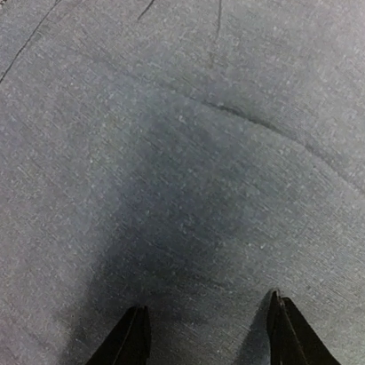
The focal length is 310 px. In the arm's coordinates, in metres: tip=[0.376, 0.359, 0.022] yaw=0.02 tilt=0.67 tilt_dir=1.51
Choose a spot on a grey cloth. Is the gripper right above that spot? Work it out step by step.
Grey cloth: pixel (215, 151)
Going straight down, the gripper lands at: (201, 316)
Offset right in the image ≈ 0.006 m
Offset up in the image ≈ 0.060 m
Image right, in the arm's axes = (cos(yaw), sin(yaw)) = (cos(0.02), sin(0.02)) = (1.000, 0.020)
Image up, in the arm's axes = (-sin(yaw), cos(yaw)) = (-0.020, 1.000)
Move = offset right × image right + offset up × image up = 0.006 × (1.000, 0.020) + 0.060 × (-0.020, 1.000) = (0.005, 0.060) m
Goal = tip + move = (0.376, 0.359) + (0.005, 0.060) = (0.381, 0.419) m
Length of the move = √(0.005² + 0.060²) = 0.060 m
Lined up (within 0.02 m)? 0.060 ≥ 0.02, so no
